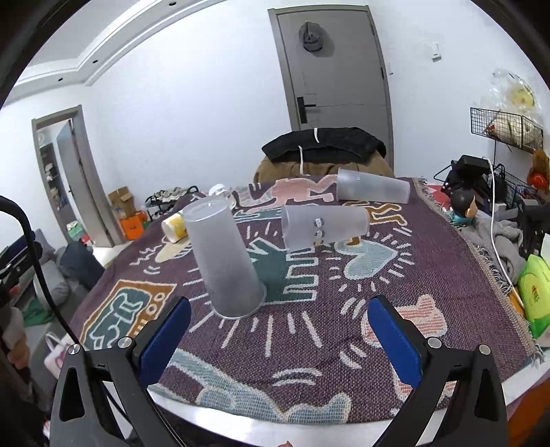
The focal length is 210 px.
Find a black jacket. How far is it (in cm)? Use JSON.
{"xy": [323, 144], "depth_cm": 76.8}
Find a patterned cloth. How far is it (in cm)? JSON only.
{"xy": [343, 319], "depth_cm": 24.0}
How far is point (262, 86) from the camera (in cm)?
147.5
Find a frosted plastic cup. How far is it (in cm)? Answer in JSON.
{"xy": [225, 261], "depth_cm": 24.2}
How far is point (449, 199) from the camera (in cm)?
43.1
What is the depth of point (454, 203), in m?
0.325
